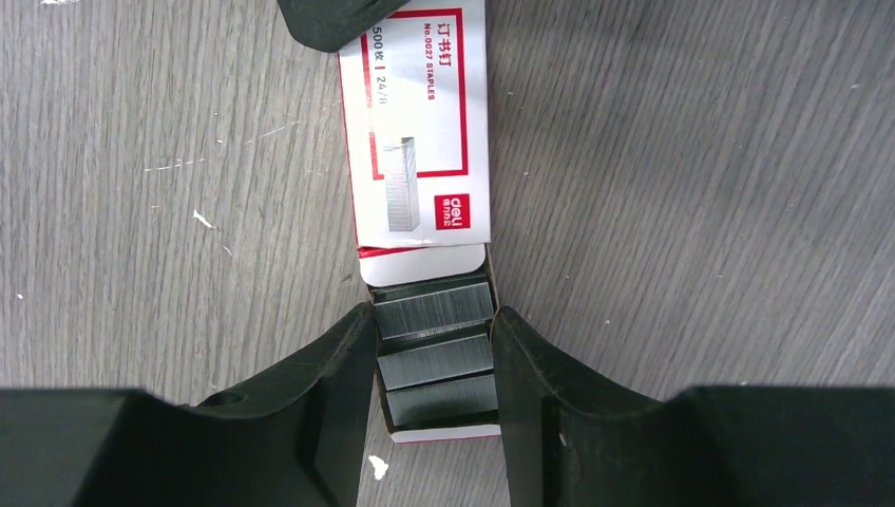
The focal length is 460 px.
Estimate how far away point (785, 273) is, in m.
0.143
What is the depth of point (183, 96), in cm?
13.5
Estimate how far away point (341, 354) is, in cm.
9.9
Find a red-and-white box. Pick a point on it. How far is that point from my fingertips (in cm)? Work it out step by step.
Where the fingertips would meet: pixel (432, 314), depth ≈ 14.9 cm
Red-and-white box: pixel (415, 79), depth ≈ 12.0 cm
Ahead = object depth - fingertip depth = 12.0 - 14.9 = -2.9 cm
Right of the fingertips ≈ -0.4 cm
Down from the fingertips ≈ -6.5 cm
Total distance = √(ahead² + right² + down²) = √((-2.9)² + (-0.4)² + (-6.5)²) = 7.1 cm
